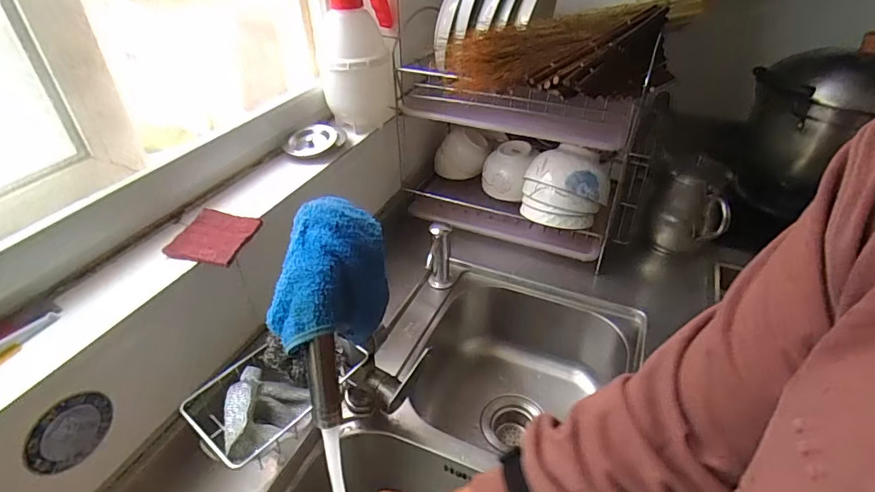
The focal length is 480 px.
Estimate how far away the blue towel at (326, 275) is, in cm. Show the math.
Edges: (324, 195), (324, 333)
Real span ≈ 11.2 cm
Span in the image = 333 - 195 = 138 px
Depth = focal length × real span / span in the image = 480 × 11.2 / 138 = 39.0 cm
